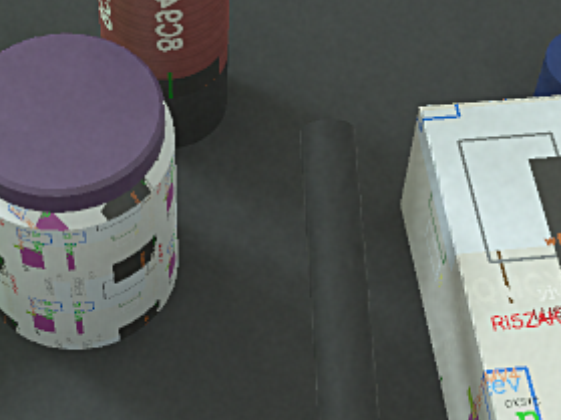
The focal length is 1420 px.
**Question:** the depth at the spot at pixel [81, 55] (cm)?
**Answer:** 57.0 centimeters

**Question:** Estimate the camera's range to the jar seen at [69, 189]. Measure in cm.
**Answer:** 53.4 centimeters

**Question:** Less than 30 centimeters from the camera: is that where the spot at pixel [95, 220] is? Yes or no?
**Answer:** no

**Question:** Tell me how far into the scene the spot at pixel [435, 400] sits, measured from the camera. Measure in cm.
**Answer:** 62.6 centimeters

